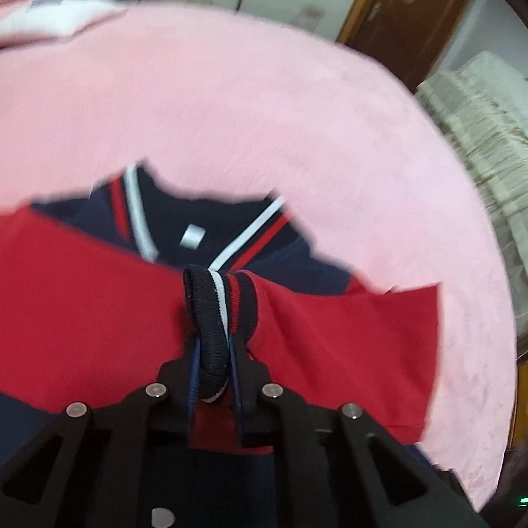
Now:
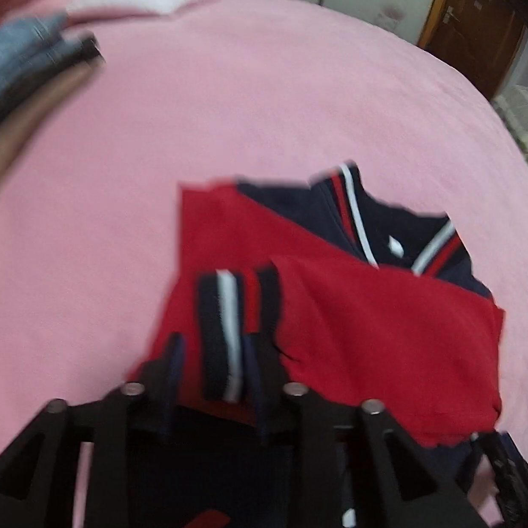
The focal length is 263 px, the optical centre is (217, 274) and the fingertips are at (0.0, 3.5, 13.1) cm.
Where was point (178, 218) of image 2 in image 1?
out of view
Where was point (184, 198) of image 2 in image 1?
out of view
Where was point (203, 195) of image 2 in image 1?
[7, 219]
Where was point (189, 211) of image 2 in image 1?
out of view
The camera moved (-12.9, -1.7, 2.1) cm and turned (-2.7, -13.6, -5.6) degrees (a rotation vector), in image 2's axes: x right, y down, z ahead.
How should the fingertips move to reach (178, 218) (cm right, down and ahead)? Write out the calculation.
Match in image 1: out of view, so can't triangulate
Depth ≈ 20.0 cm
Right of the camera = (x - centre x) × depth / focal length = (178 - 217) × 20.0 / 263 = -3.0 cm
Down from the camera = (y - centre y) × depth / focal length = (218 - 274) × 20.0 / 263 = -4.3 cm
Offset = (right, down, depth) - fingertips = (-3.0, -4.3, 20.0) - (0.0, 3.5, 13.1) = (-3.0, -7.8, 6.9) cm
Is that point where the fingertips would close? no
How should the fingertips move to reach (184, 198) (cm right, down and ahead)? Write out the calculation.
Match in image 1: out of view, so can't triangulate
Depth ≈ 20.2 cm
Right of the camera ≈ -2.7 cm
Down from the camera ≈ -6.0 cm
Offset = (right, down, depth) - fingertips = (-2.7, -6.0, 20.2) - (0.0, 3.5, 13.1) = (-2.7, -9.5, 7.1) cm
Is that point where the fingertips would close? no
